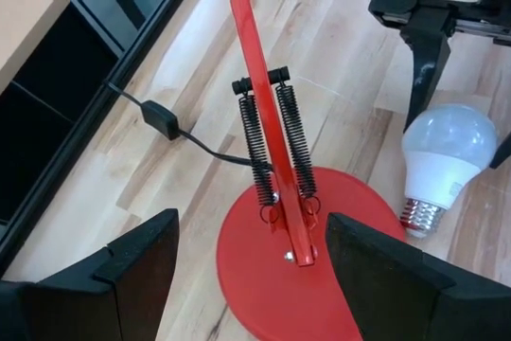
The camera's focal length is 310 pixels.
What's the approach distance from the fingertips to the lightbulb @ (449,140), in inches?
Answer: ~4.4 in
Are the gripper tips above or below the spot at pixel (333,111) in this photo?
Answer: below
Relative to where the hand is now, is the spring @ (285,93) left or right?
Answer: right
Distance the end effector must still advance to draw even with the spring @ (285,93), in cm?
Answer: ~7.5 cm
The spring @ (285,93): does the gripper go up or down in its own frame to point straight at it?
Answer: up
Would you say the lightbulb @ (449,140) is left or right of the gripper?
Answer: right
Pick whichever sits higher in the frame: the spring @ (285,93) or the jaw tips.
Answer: the spring @ (285,93)
